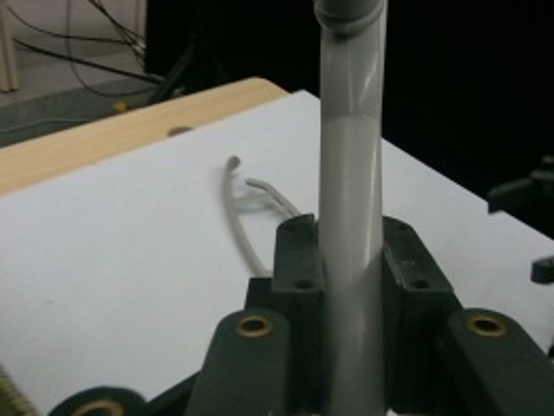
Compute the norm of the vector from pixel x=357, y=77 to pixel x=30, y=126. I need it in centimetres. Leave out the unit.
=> 176.1
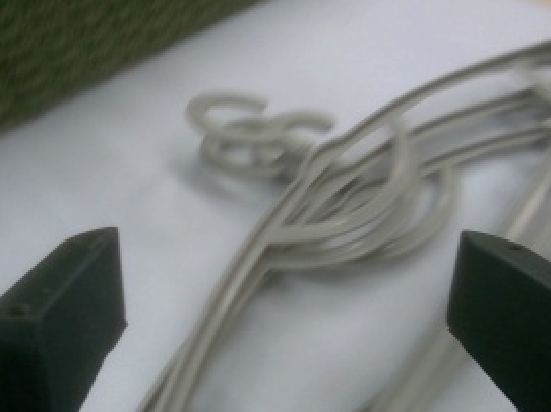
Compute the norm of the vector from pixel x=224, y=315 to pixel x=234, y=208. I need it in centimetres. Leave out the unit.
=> 7.5
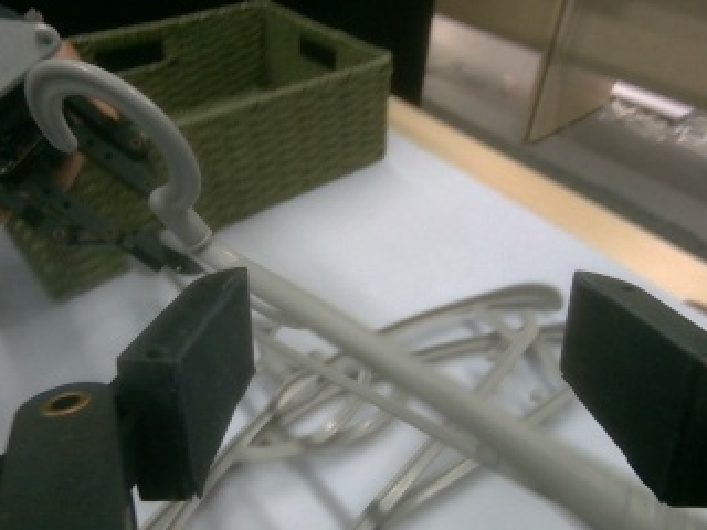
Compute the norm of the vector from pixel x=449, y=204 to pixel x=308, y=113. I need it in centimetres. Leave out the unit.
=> 17.5
